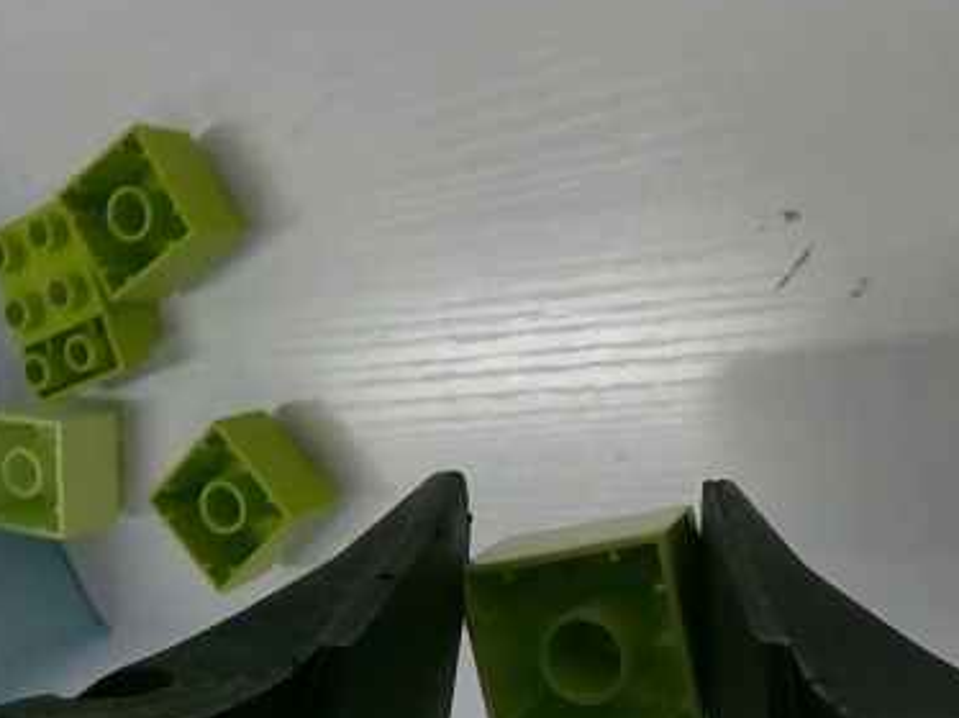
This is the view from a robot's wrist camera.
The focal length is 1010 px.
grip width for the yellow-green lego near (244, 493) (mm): 37
